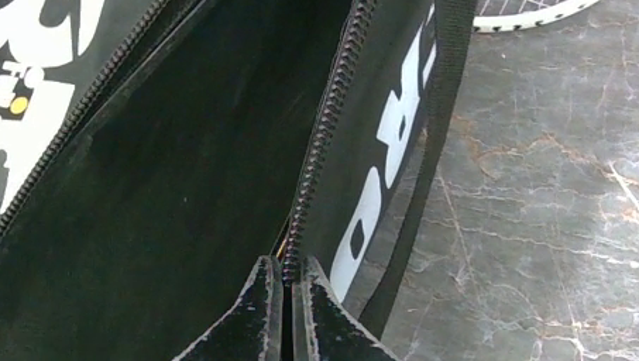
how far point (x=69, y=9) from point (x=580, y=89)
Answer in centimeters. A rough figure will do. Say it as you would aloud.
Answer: thirty centimetres
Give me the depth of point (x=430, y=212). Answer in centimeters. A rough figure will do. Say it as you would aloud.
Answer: thirty centimetres
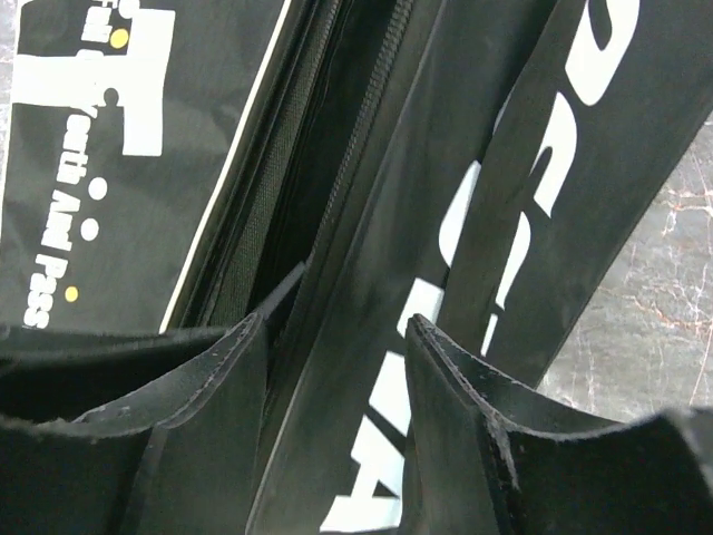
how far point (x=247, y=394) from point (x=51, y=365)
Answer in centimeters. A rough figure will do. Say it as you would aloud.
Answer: five centimetres
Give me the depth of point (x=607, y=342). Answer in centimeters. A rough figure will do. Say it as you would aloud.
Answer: twenty-four centimetres
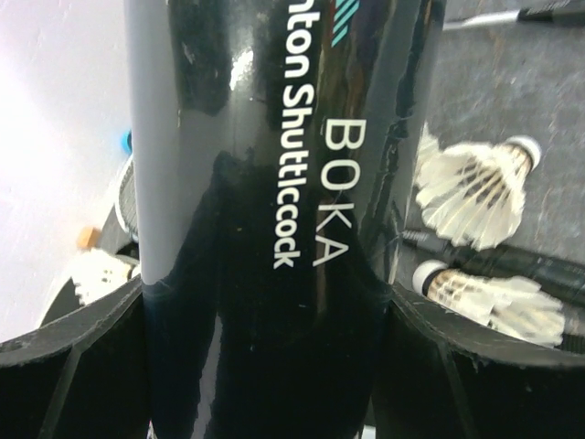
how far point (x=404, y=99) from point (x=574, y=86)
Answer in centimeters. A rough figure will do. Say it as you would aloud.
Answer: twenty-nine centimetres
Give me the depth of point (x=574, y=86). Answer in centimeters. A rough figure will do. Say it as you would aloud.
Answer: twenty-nine centimetres
